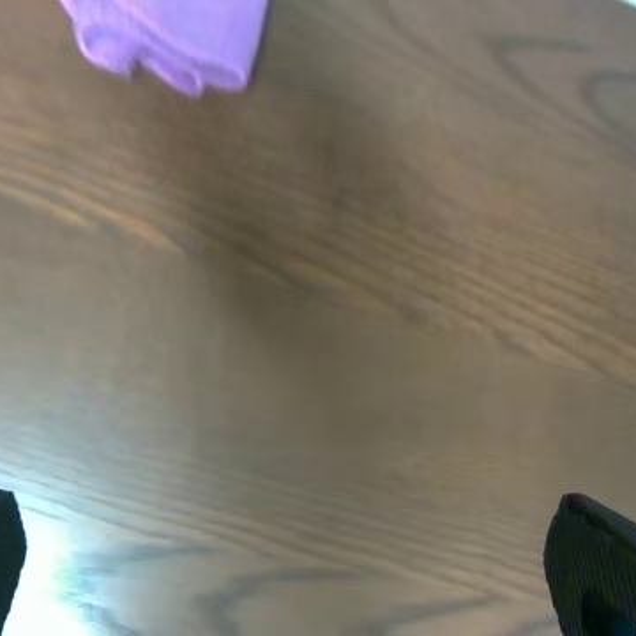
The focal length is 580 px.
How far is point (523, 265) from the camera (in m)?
0.454
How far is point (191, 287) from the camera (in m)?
0.383
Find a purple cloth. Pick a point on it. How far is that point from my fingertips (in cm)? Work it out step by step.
Where the fingertips would meet: at (274, 522), depth ≈ 9.5 cm
Purple cloth: at (191, 37), depth ≈ 35.6 cm
Forward = object depth - fingertip depth = 35.6 - 9.5 = 26.1 cm
Right of the fingertips ≈ -5.4 cm
Down from the fingertips ≈ -20.9 cm
Straight-line distance = √(forward² + right² + down²) = √(26.1² + (-5.4)² + (-20.9)²) = 33.9 cm
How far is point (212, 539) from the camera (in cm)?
36.6
